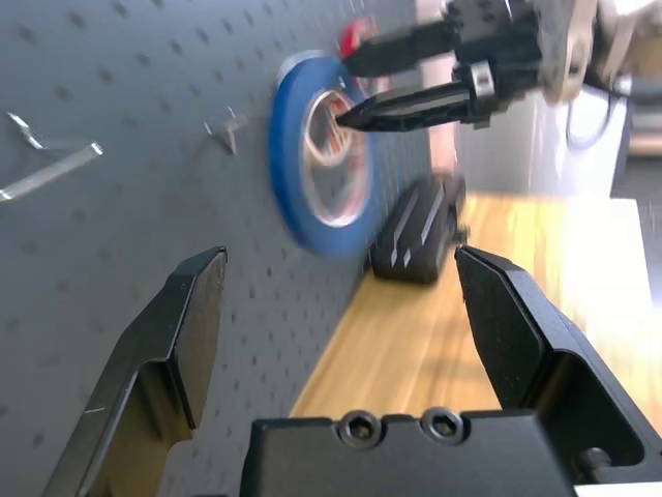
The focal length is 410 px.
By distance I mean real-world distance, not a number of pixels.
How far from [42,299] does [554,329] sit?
204 millimetres

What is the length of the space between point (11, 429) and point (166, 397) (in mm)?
147

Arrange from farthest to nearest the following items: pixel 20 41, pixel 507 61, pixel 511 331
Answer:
pixel 507 61, pixel 20 41, pixel 511 331

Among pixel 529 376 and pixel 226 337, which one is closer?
pixel 529 376

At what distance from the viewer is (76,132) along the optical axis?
0.19m

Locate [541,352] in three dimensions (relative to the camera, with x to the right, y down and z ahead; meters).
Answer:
(0.043, 0.021, 0.084)

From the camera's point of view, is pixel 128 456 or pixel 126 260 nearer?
pixel 128 456

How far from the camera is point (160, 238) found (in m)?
0.24

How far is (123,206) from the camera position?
0.716 ft

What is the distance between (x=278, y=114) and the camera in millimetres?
327

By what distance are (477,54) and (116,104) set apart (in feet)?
0.72

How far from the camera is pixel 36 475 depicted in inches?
7.28

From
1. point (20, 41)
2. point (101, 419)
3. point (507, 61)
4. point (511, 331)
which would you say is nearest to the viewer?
point (101, 419)

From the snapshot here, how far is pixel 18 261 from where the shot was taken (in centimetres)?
17.4

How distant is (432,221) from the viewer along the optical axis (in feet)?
1.84

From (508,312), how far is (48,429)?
208 mm

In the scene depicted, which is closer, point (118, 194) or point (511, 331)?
point (511, 331)

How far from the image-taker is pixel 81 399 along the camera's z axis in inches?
7.88

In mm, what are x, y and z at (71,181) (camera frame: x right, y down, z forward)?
(-124, -33, 193)

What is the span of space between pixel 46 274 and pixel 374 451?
18.6 centimetres

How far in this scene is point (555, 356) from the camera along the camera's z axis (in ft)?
0.27

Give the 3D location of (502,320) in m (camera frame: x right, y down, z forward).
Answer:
(0.043, 0.017, 0.102)

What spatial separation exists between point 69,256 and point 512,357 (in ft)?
0.64
